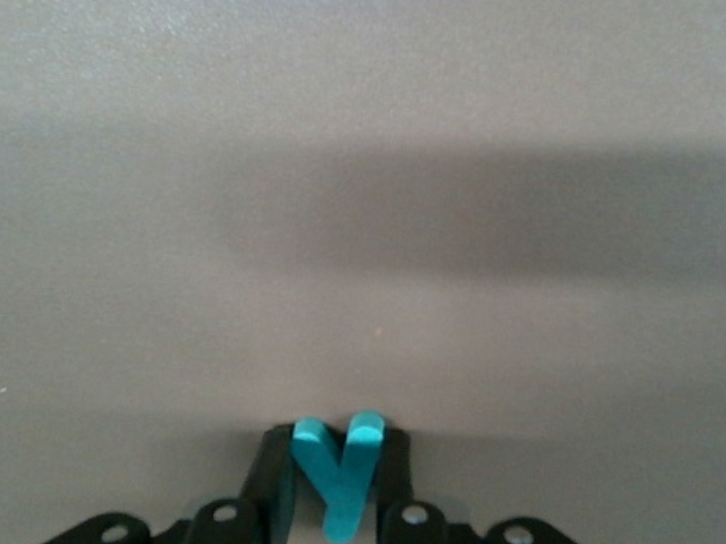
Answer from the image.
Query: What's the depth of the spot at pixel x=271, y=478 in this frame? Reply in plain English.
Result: Roughly 13.7 centimetres from the viewpoint.
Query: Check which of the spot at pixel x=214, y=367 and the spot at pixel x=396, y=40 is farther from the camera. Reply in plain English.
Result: The spot at pixel x=214, y=367 is deeper.
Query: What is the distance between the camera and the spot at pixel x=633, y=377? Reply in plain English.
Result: 14.9 centimetres from the camera.
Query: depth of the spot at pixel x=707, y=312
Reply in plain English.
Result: It's about 14.3 centimetres away.
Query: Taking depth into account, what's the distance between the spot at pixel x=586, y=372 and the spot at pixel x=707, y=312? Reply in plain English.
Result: ~3.2 centimetres
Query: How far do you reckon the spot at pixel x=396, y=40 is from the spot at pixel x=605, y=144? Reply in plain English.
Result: ~5.2 centimetres
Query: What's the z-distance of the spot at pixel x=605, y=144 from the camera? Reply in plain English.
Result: 13.5 centimetres.
